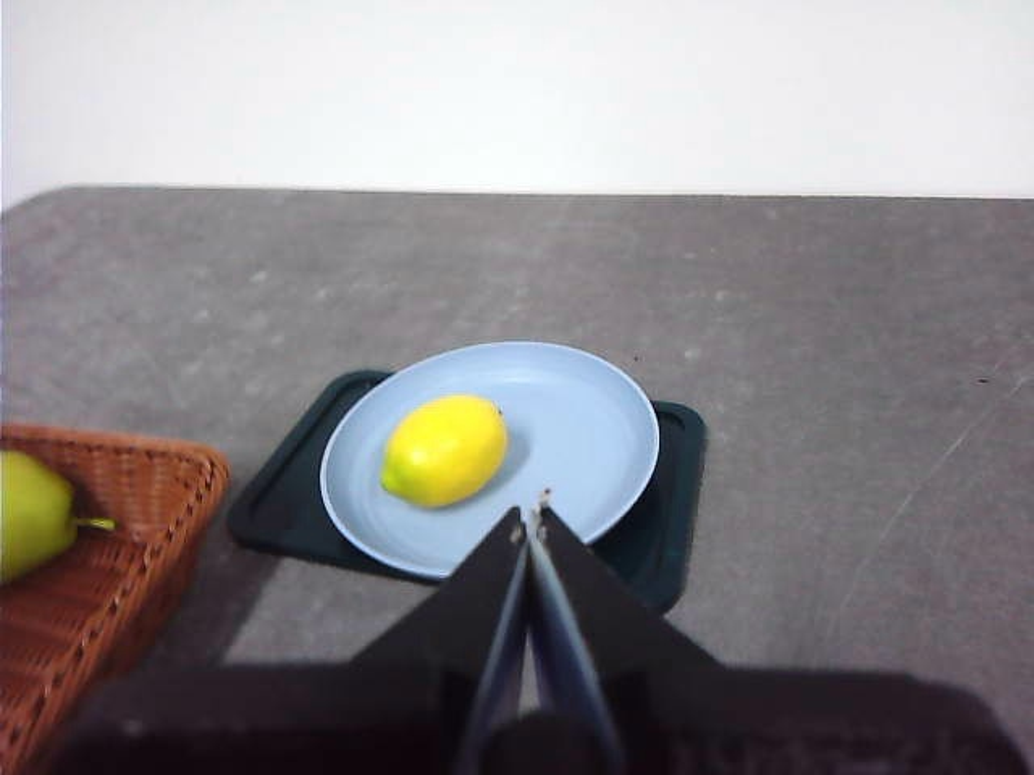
distance from the flat black tray at pixel (671,486) to the yellow lemon at pixel (445,451) is roughly 13.4 centimetres
The width across the yellow lemon at pixel (445,451) works out to 6.1 centimetres.
In the real scene, the green apple at pixel (33,514) and the light blue plate at pixel (590,412) are separated by 31.5 centimetres, point to point.
